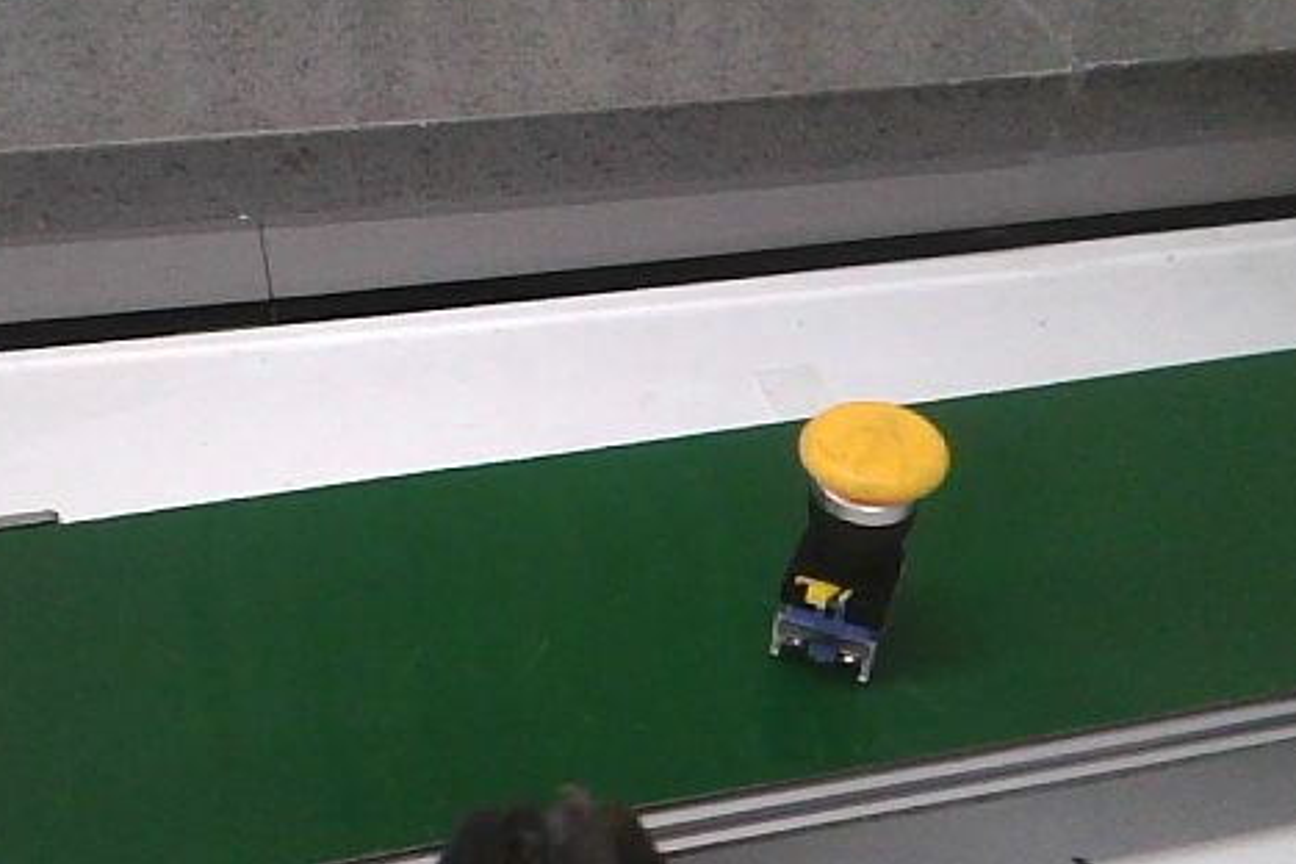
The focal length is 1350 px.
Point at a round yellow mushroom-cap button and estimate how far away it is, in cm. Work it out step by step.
Location: (876, 452)
Opposite edges: (801, 454), (948, 454)
Size in pixels = 948 - 801 = 147 px
Actual size: about 3.7 cm
Depth = focal length * actual size / size in pixels = 1350 * 3.7 / 147 = 34.0 cm
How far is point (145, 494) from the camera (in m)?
0.553
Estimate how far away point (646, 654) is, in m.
0.399
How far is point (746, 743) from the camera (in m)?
0.374
